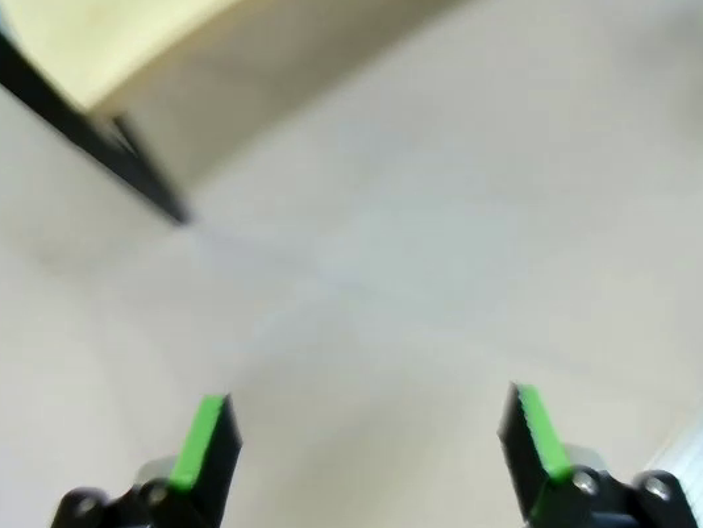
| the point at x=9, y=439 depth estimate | 0.270 m. |
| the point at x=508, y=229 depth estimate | 0.324 m. |
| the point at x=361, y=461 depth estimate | 0.299 m. |
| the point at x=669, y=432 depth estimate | 0.324 m. |
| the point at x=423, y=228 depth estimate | 0.318 m. |
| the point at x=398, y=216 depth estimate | 0.317 m. |
